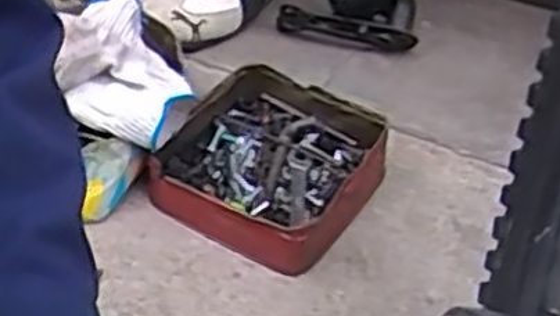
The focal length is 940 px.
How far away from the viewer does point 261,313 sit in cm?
70.7

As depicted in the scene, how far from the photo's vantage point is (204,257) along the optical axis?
75.1cm

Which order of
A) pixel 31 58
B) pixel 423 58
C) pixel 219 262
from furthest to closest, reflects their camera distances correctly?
pixel 423 58 > pixel 219 262 > pixel 31 58

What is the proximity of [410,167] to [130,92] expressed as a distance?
0.249 meters

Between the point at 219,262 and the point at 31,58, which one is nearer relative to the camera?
the point at 31,58

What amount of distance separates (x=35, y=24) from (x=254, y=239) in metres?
0.393

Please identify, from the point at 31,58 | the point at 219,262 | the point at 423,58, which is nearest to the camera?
the point at 31,58

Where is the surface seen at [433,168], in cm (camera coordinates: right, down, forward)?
(12.8, 1.0, 82.4)

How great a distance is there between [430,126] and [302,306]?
9.19 inches

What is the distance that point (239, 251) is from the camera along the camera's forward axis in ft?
2.440

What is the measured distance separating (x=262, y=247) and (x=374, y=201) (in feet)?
0.393

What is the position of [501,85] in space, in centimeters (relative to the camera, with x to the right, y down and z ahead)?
(20.0, -6.5, 90.6)

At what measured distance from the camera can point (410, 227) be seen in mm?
775

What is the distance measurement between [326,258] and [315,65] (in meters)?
0.263

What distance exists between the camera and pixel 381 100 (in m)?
0.892

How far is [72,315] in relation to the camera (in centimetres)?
30.9

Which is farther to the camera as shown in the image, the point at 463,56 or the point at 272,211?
the point at 463,56

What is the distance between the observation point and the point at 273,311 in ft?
2.319

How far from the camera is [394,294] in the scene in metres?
0.722

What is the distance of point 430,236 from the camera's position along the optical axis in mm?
766

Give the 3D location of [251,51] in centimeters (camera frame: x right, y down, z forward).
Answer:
(-3.0, -10.7, 96.3)

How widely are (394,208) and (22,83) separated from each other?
0.496m
